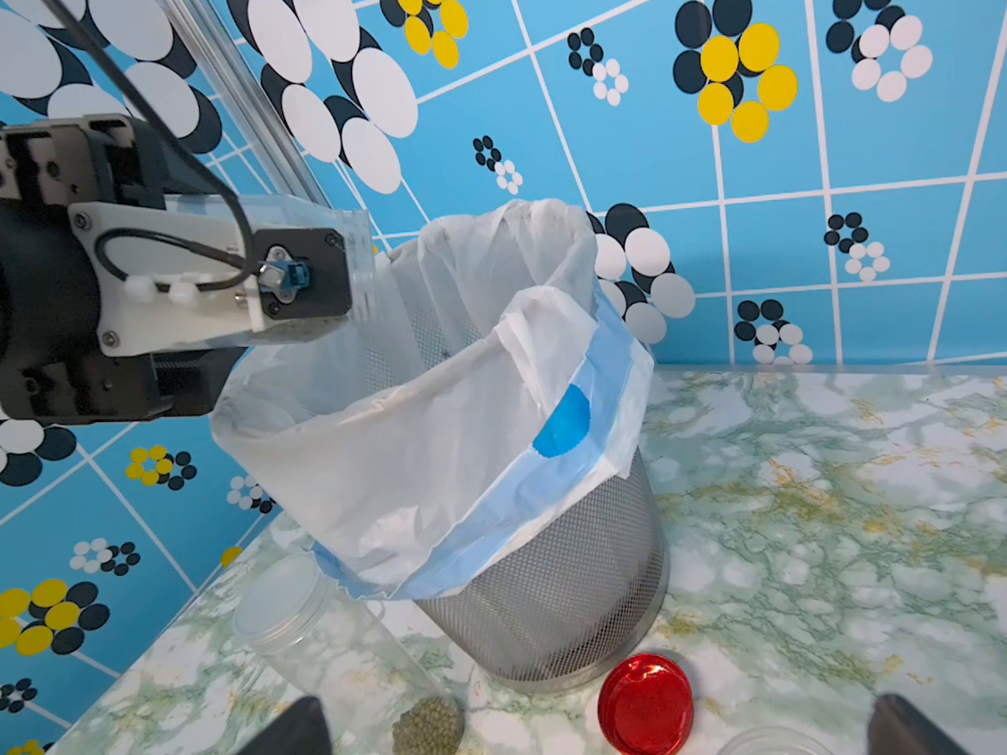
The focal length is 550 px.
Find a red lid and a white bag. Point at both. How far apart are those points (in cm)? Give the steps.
Red lid: pixel (644, 703), depth ≈ 38.3 cm
White bag: pixel (428, 429), depth ≈ 25.4 cm
Offset across the image ≈ 21.2 cm
Depth offset = 38.3 - 25.4 = 12.9 cm
Straight-line distance = sqrt(offset across the image^2 + depth offset^2) = sqrt(21.2^2 + 12.9^2) = 24.8 cm
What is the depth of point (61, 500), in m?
0.61
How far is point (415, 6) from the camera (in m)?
0.58
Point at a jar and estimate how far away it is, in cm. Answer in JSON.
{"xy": [306, 626], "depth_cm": 31.5}
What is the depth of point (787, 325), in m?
0.61
